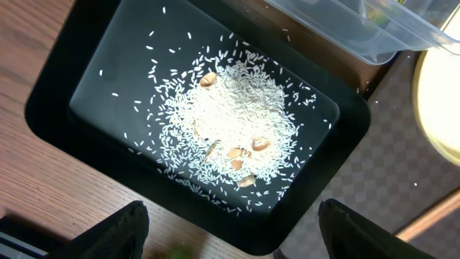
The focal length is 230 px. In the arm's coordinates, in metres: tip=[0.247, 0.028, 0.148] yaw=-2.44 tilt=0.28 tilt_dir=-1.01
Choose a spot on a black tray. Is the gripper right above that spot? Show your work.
Black tray: pixel (77, 126)
Going straight down, the gripper lands at: (224, 136)
Offset right in the picture ≈ -0.155 m
Offset up in the picture ≈ 0.008 m
Picture right, in the arm's axes = (cos(yaw), sin(yaw)) = (cos(-2.44), sin(-2.44)) = (-0.764, -0.645)
Picture up, in the arm's axes = (-sin(yaw), cos(yaw)) = (0.645, -0.764)
Move = offset right * picture right + offset up * picture up = -0.155 * (-0.764, -0.645) + 0.008 * (0.645, -0.764) = (0.124, 0.094) m
Target = tip + move = (0.247, 0.028) + (0.124, 0.094) = (0.371, 0.122) m
Length of the move = sqrt(0.124^2 + 0.094^2) = 0.156 m
Lined up (within 0.02 m)? 0.156 >= 0.02, so no
